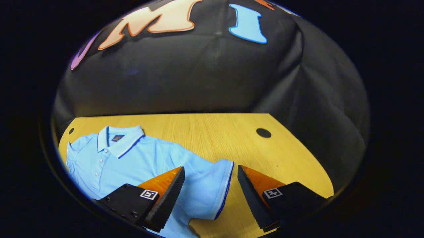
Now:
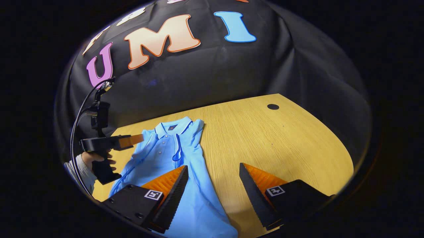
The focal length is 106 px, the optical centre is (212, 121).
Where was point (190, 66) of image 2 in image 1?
[167, 54]
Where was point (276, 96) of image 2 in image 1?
[267, 118]
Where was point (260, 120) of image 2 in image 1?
[247, 154]
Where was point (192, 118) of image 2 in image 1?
[147, 129]
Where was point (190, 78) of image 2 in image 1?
[160, 71]
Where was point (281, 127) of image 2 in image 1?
[274, 168]
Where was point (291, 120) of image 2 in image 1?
[286, 155]
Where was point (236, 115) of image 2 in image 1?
[210, 139]
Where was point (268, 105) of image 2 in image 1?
[257, 130]
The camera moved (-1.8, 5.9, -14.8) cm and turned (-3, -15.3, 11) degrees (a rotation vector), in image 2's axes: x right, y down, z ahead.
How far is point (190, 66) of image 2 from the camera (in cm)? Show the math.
Same point in image 1: (167, 54)
Lens distortion: too large to triangulate
Depth ≈ 39.9 cm
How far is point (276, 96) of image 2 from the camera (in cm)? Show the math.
Same point in image 1: (267, 118)
Lens distortion: too large to triangulate
Depth ≈ 49.5 cm
